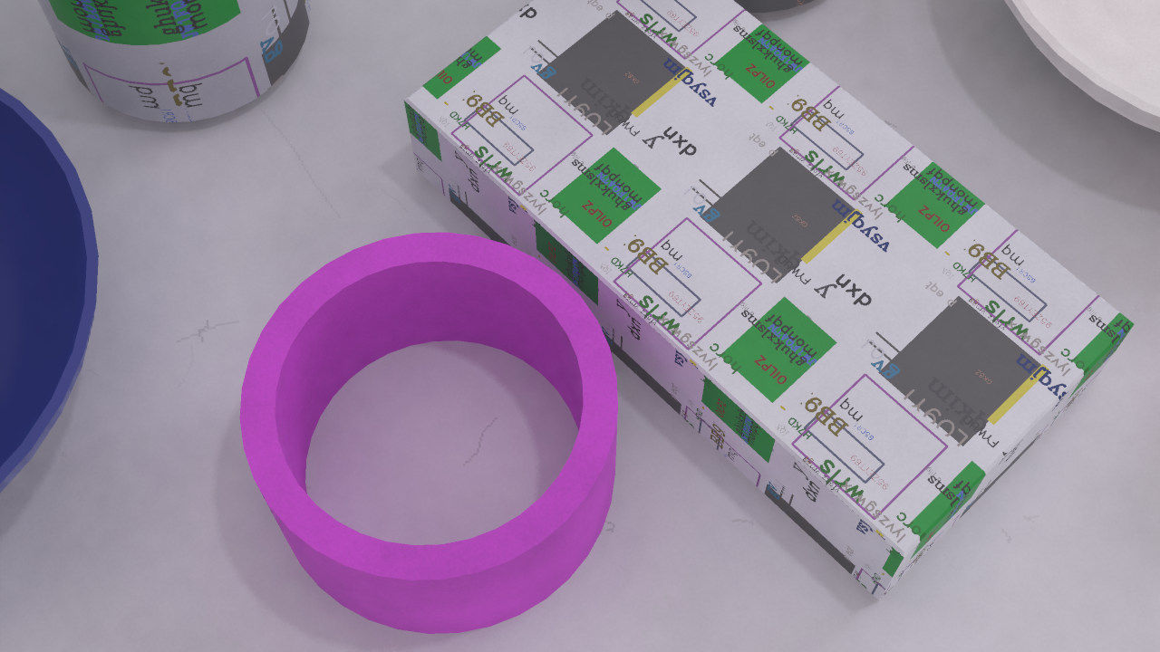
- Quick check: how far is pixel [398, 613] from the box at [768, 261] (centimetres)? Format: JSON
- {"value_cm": 13.2}
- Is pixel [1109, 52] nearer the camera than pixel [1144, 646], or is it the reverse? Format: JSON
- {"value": "pixel [1144, 646]"}
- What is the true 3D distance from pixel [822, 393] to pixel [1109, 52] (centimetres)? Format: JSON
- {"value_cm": 16.6}
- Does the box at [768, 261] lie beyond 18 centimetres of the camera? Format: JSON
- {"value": true}
